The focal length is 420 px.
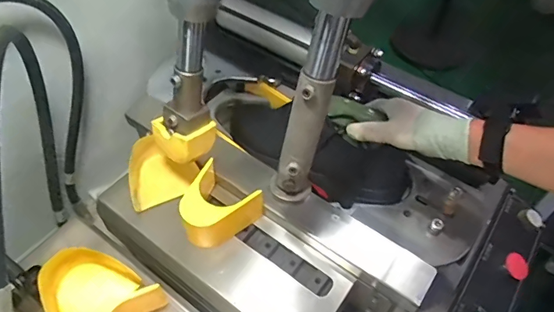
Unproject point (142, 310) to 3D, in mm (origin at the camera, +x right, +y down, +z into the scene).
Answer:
(-153, 176, 483)

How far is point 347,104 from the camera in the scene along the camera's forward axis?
620 millimetres

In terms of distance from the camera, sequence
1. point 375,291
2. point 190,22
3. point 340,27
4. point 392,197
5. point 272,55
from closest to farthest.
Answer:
1. point 340,27
2. point 190,22
3. point 375,291
4. point 392,197
5. point 272,55

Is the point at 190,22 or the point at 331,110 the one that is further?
the point at 331,110

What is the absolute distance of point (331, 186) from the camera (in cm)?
61.5

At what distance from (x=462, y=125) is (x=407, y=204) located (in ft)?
0.451

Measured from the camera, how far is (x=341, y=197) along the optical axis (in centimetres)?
61.4

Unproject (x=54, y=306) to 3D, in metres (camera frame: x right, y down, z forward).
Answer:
(-0.251, 0.169, 0.478)

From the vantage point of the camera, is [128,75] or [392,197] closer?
[392,197]

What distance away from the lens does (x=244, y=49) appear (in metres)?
0.744

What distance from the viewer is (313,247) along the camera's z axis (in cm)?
55.7

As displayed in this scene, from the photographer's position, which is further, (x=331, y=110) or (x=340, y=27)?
(x=331, y=110)

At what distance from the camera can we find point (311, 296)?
523 mm

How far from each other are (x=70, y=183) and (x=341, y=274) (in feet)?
1.589

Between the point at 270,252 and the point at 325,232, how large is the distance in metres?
0.079

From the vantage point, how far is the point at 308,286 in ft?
1.744

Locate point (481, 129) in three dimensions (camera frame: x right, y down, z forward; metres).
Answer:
(0.235, -0.030, 0.489)

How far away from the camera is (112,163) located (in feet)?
2.754

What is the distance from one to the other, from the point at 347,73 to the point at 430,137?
17.1cm

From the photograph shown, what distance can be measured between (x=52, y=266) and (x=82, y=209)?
1.049ft

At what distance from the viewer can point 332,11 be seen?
34.6 centimetres

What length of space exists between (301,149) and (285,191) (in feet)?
0.198

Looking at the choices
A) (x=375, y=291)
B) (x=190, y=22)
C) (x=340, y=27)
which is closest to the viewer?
(x=340, y=27)
